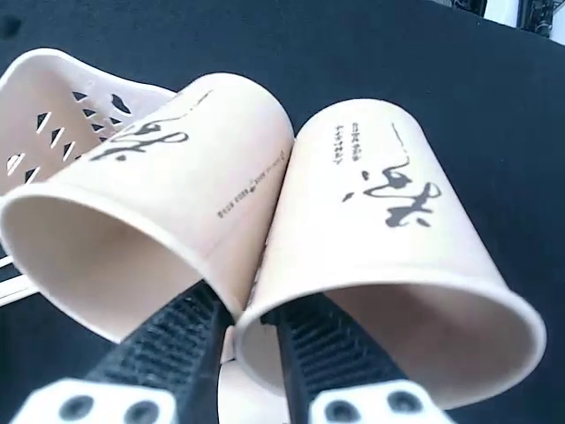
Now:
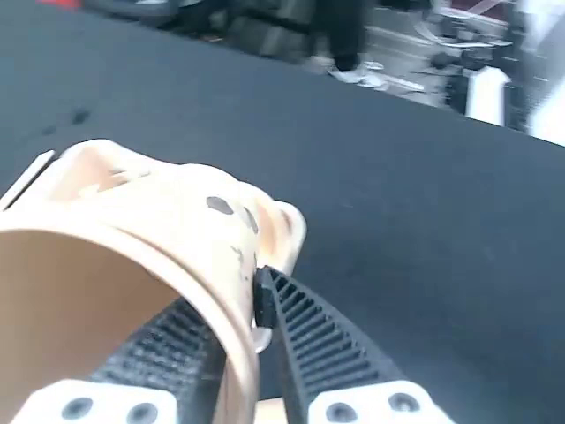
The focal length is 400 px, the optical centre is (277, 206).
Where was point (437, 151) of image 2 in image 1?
[445, 69]
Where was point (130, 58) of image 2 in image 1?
out of view
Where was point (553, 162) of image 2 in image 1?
out of view
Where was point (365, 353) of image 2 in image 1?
on the gripper
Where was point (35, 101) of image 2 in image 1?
out of view
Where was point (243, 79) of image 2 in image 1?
out of view
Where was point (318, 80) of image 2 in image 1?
out of view
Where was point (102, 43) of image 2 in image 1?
out of view
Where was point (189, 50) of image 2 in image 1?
out of view
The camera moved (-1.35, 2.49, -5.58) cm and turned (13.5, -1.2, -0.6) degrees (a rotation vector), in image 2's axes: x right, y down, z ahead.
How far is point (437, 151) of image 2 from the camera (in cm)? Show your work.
Same point in image 1: (445, 69)
Lens distortion: small
Without the rotation = (445, 69) rotated by (-13.5, 1.2, 0.6) degrees = (447, 169)
Disparity in y = 169 - 151 = 18 px
Pixels from centre = 169 - 206 = -37 px
Depth = (focal length * move down - pixels from centre * move ahead) / disparity = (400 * 2.49 - (-37) * (-5.58)) / 18 = (996 - 206.46) / 18 = 789.54 / 18 = 43.9 cm
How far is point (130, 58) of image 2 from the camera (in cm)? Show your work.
Same point in image 1: out of view, so can't triangulate
Depth ≈ 46.5 cm
